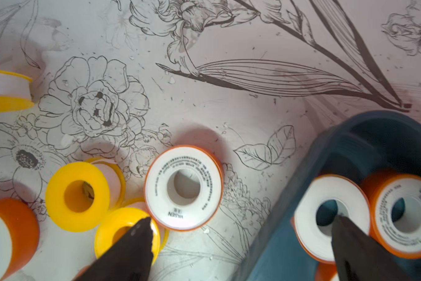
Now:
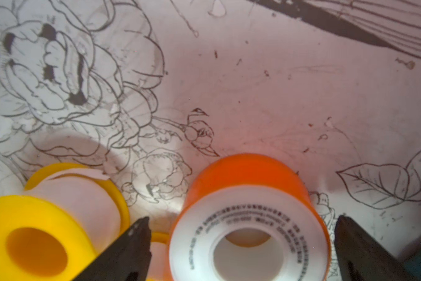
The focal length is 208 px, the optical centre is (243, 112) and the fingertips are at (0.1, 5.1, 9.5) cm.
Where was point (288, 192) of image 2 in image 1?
[200, 150]
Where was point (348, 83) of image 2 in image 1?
[231, 106]
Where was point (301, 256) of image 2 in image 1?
[208, 182]
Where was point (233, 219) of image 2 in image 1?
[175, 165]
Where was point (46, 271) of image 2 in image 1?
[80, 210]
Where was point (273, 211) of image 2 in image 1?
[193, 158]
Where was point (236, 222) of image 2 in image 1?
[177, 166]
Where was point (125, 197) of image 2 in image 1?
[124, 175]
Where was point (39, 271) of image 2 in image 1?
[77, 211]
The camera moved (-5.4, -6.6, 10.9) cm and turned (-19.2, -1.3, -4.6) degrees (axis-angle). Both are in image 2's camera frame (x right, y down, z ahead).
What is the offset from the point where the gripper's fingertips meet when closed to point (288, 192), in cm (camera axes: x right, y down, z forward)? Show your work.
Match in image 1: (200, 150)
Lens distortion: small
Corrected for the turn = (200, 150) rotated by (19.2, 1.3, 4.6) degrees = (205, 76)
Shift in y = 76 - 192 = -116 px
Pixels from centre = 76 - 112 = -36 px
Depth = (focal length * move down - pixels from centre * move ahead) / shift = (208 * (-6.6) - (-36) * 10.9) / (-116) = (-1372.8 - (-392.4)) / (-116) = -980.4 / (-116) = 8.5 cm
Right of the camera ~ 1.9 cm
Down from the camera ~ 3.0 cm
From the fingertips = (right, down, depth) - fingertips = (1.9, 3.0, 8.5) - (0.1, 5.1, 9.5) = (1.8, -2.1, -1.0) cm
Is that point where the fingertips would close? no
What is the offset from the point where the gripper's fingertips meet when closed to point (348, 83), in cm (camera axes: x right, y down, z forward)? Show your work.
Match in image 1: (231, 106)
Lens distortion: small
Corrected for the turn = (231, 106) rotated by (19.2, 1.3, 4.6) degrees = (239, 32)
Shift in x = 239 - 348 = -109 px
Pixels from centre = 239 - 243 = -4 px
Depth = (focal length * move right - pixels from centre * move ahead) / shift = (208 * (-5.4) - (-4) * 10.9) / (-109) = (-1123.2 - (-43.6)) / (-109) = -1079.6 / (-109) = 9.9 cm
Right of the camera = (x - centre x) * depth / focal length = (348 - 243) * 9.9 / 208 = 5.0 cm
Down from the camera = (y - centre y) * depth / focal length = (83 - 112) * 9.9 / 208 = -1.4 cm
From the fingertips = (right, down, depth) - fingertips = (5.0, -1.4, 9.9) - (0.1, 5.1, 9.5) = (4.9, -6.5, 0.4) cm
Is that point where the fingertips would close? no
